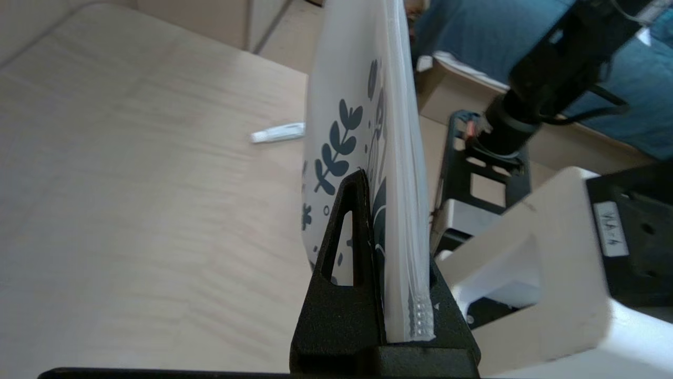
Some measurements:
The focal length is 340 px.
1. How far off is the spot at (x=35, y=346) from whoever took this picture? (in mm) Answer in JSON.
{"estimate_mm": 206}
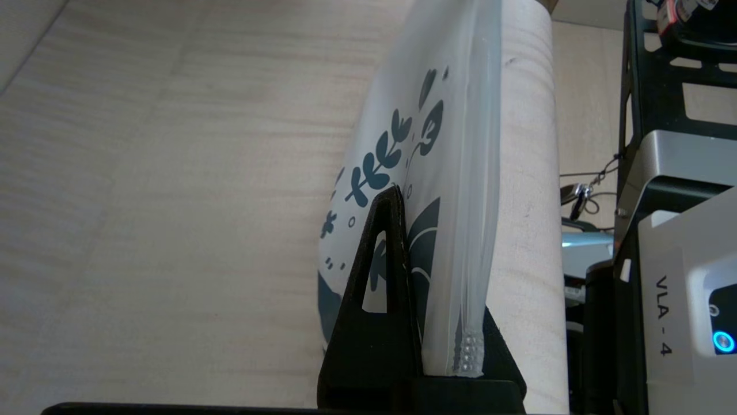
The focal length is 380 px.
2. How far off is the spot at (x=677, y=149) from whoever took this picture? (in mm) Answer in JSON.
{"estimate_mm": 351}
